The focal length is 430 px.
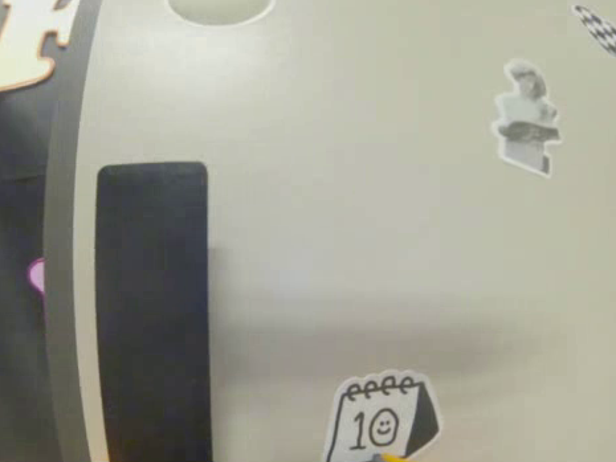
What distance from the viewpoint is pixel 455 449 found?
0.133m

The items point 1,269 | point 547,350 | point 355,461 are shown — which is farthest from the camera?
point 1,269

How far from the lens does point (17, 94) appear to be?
22.57 inches

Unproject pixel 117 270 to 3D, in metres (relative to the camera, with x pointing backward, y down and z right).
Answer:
(-0.091, 0.009, -0.043)

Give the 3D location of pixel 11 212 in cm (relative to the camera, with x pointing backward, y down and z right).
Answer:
(-55.3, -5.1, -44.7)

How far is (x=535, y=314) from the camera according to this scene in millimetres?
149

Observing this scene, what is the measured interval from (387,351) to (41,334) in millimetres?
590

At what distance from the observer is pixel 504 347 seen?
143 millimetres

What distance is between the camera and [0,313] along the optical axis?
20.69 inches

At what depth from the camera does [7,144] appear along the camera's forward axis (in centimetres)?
56.4

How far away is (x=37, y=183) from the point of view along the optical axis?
56.8 centimetres

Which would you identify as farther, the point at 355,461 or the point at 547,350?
the point at 547,350

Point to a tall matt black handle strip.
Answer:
[155,362]

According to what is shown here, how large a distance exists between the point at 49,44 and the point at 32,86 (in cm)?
9.9

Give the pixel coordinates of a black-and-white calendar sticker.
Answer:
(378, 421)

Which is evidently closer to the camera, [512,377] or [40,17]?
[512,377]

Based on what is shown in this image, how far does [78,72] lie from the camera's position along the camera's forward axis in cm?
12.7

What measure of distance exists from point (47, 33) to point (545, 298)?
821 mm

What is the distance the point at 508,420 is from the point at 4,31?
92.7 cm

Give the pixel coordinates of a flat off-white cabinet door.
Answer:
(408, 241)

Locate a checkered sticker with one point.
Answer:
(600, 31)
